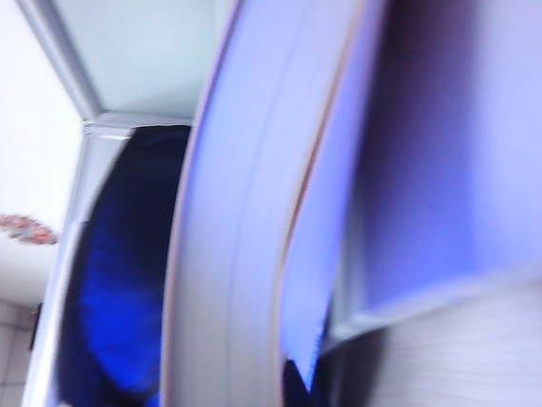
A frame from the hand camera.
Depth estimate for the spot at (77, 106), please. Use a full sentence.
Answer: In this image, the depth of the spot at (77, 106) is roughly 33.7 in.
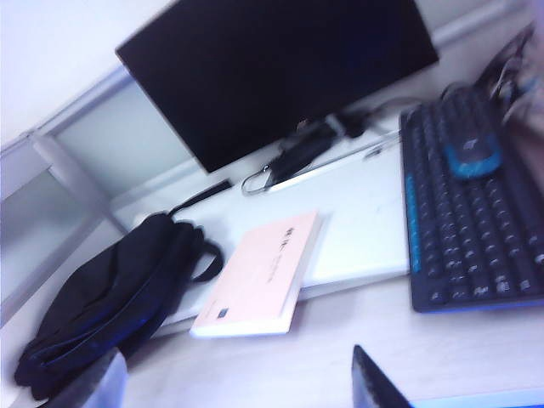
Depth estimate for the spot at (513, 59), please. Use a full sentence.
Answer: In this image, the depth of the spot at (513, 59) is roughly 26.8 in.
